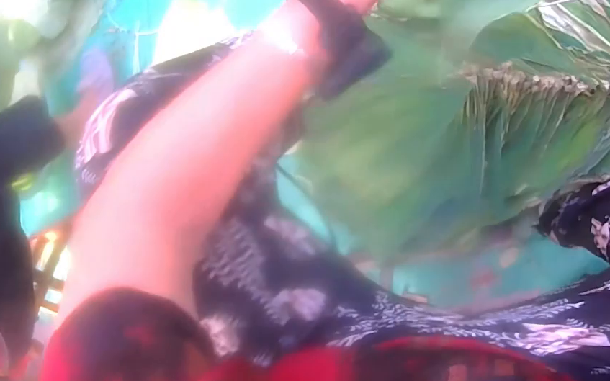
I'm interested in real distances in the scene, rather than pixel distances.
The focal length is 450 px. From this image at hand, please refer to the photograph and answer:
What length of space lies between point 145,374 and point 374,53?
10.91 inches

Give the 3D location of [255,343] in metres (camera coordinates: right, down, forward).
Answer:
(-0.046, 0.137, 0.382)

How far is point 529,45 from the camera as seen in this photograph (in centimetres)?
52.8

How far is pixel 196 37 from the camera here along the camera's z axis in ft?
2.765

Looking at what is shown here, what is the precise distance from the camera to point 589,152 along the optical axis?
55.6cm

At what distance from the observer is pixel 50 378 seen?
0.610 ft

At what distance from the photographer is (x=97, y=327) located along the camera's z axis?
19.5 centimetres

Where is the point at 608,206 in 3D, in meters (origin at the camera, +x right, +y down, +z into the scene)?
(0.378, 0.016, 0.462)

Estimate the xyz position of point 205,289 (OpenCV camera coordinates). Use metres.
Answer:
(-0.087, 0.085, 0.373)

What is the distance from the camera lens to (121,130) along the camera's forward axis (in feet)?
1.112

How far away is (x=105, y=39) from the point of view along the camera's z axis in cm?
94.1

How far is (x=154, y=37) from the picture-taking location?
0.892 metres

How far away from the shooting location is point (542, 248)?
71.1 centimetres
